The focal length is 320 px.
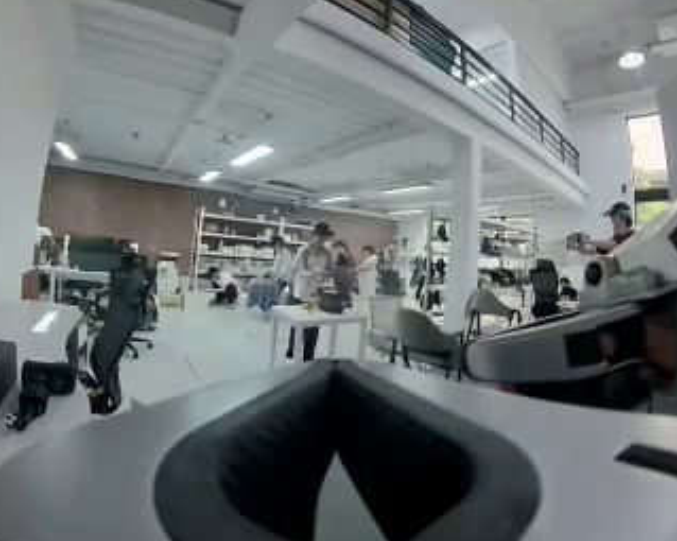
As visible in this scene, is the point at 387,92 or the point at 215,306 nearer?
the point at 387,92

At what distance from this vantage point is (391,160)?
15.391 feet

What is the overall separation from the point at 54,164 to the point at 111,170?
109.3cm

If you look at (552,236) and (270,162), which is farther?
(552,236)

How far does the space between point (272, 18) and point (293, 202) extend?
4337 mm

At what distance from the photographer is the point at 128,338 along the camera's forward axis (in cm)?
163.1

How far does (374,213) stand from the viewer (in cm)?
611.6

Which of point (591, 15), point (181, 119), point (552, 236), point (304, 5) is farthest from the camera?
point (552, 236)

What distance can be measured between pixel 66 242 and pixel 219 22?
3.63 m

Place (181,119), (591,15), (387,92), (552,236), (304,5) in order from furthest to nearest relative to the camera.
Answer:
1. (552,236)
2. (591,15)
3. (181,119)
4. (387,92)
5. (304,5)

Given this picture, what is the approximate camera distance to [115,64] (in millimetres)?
2144

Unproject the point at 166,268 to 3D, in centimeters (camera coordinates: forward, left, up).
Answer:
(549.1, 315.0, -4.0)

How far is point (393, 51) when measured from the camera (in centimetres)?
211.2

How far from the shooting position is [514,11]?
153.84 inches

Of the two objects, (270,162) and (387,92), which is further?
(270,162)

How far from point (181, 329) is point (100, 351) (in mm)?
2634

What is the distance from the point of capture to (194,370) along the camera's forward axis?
3124mm

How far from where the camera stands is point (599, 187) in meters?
5.81

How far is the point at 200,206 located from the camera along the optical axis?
221.72 inches

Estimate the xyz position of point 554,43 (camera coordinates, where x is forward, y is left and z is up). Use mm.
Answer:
(4872, -4581, 4437)

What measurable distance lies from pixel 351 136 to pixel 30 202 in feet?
11.39

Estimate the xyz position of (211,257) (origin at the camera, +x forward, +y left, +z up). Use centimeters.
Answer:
(555.0, 229.0, 18.5)

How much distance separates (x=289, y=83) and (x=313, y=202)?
322.7 centimetres
